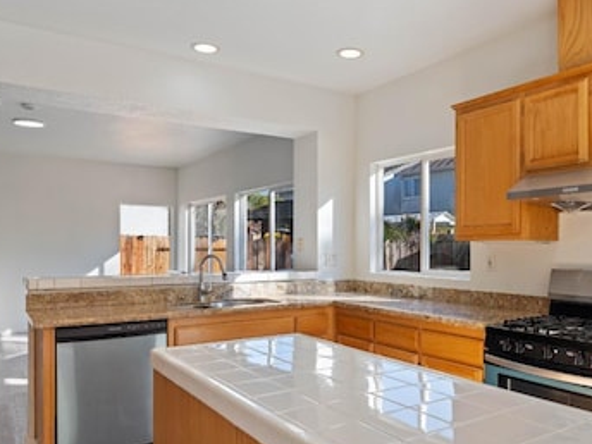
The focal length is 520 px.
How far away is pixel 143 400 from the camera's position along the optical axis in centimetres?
323

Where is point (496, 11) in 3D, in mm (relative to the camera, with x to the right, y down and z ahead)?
(1159, -1209, 2910)

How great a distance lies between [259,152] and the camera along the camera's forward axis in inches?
253

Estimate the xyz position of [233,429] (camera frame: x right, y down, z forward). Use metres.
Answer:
(-0.15, 0.52, 1.29)

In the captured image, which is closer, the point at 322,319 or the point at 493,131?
the point at 493,131

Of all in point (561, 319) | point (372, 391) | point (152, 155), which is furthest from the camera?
point (152, 155)

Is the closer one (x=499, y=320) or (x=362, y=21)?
(x=499, y=320)

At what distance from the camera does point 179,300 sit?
159 inches

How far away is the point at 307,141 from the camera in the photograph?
4629 millimetres

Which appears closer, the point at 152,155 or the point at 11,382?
the point at 11,382

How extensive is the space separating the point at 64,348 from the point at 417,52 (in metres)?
2.91

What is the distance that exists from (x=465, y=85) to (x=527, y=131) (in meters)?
0.95

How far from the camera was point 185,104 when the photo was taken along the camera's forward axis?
12.8 ft

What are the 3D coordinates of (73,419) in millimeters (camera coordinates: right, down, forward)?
(-1248, 1127, 3060)

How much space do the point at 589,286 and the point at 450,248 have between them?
124 cm

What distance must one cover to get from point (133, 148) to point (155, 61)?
3875 mm

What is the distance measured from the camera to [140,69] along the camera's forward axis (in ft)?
12.2

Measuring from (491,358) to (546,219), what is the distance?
2.86ft

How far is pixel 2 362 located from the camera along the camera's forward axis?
597 cm

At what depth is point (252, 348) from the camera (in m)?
1.85

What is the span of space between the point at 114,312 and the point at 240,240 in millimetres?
3701

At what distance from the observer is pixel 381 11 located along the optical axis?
3.02 meters

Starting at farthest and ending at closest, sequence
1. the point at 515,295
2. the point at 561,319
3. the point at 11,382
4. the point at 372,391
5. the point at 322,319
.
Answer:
the point at 11,382 → the point at 322,319 → the point at 515,295 → the point at 561,319 → the point at 372,391
